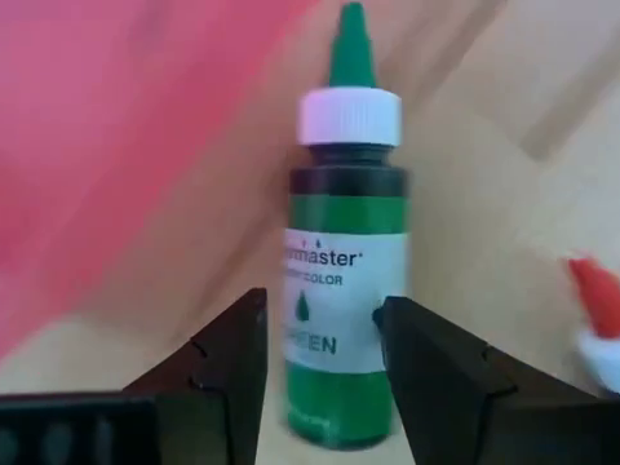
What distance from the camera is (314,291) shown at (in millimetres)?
108

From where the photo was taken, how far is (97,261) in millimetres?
140

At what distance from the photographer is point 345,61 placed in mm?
114

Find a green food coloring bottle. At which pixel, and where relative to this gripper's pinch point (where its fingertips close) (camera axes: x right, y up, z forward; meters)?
(342, 279), offset (0.003, 0.008, -0.003)

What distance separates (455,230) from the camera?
0.140 m

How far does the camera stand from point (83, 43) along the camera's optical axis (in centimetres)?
13.3

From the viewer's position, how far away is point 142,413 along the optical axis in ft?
0.111

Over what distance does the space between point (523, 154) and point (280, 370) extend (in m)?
0.108

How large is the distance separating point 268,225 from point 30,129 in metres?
0.086

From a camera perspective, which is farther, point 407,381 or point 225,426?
point 407,381

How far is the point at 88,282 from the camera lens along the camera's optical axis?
14.0 cm

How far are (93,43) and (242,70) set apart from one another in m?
0.050

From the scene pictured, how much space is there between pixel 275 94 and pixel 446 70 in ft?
0.181

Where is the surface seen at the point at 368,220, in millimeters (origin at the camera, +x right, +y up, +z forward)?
(15, 3, 107)

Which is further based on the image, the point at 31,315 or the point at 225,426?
the point at 31,315

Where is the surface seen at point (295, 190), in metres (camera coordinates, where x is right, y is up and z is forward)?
(-0.004, 0.011, 0.111)

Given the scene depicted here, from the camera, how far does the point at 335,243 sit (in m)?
0.106
